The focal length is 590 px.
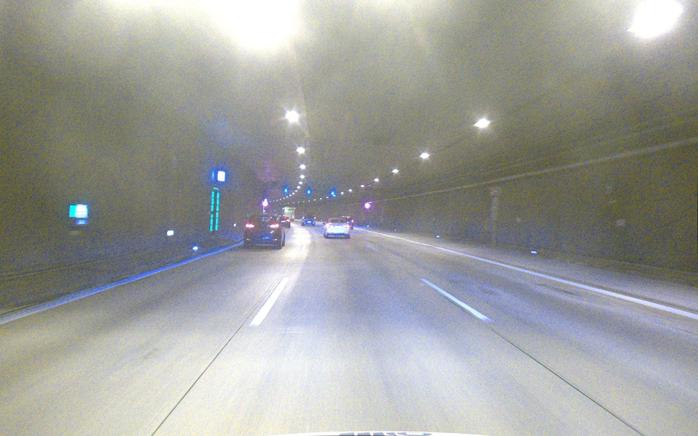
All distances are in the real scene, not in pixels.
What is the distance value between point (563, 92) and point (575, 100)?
1.83m

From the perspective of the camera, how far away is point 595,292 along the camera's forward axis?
12586mm

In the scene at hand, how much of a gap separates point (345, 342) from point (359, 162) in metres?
32.2

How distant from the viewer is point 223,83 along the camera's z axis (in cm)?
1718

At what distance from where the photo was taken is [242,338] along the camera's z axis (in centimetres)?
746

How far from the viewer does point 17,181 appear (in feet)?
38.6

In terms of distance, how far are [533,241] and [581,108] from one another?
10920 mm

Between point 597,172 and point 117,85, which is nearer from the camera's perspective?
point 117,85

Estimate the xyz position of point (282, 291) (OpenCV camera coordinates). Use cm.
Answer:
(-149, 152, 1216)

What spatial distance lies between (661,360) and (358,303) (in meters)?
5.27

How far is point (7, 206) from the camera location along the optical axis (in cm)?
1132

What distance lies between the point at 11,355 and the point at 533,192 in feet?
82.1

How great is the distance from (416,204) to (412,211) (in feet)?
7.64

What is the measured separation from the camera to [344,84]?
651 inches

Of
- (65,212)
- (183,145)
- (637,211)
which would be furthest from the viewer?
(183,145)

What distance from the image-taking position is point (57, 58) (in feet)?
42.8

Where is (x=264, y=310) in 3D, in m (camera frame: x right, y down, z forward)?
(-1.49, 1.51, 9.72)

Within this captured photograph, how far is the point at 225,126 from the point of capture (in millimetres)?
25891

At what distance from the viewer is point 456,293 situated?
12.2m

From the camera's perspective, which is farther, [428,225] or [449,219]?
[428,225]

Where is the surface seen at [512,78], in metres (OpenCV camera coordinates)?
(4.02, -3.31, 14.99)

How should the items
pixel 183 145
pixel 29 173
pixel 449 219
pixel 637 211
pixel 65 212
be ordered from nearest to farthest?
pixel 29 173
pixel 65 212
pixel 637 211
pixel 183 145
pixel 449 219

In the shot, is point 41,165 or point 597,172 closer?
point 41,165
